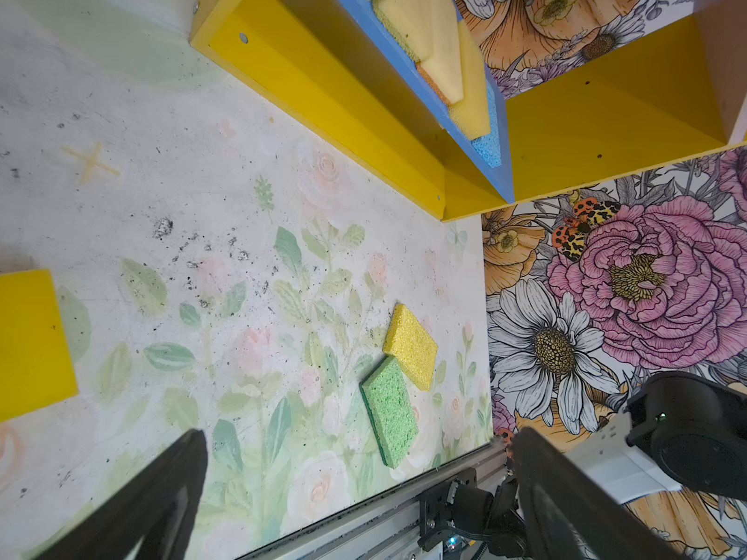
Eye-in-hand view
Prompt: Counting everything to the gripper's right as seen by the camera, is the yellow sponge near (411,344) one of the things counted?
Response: Yes.

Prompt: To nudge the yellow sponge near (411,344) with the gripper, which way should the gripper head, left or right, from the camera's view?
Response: Right.

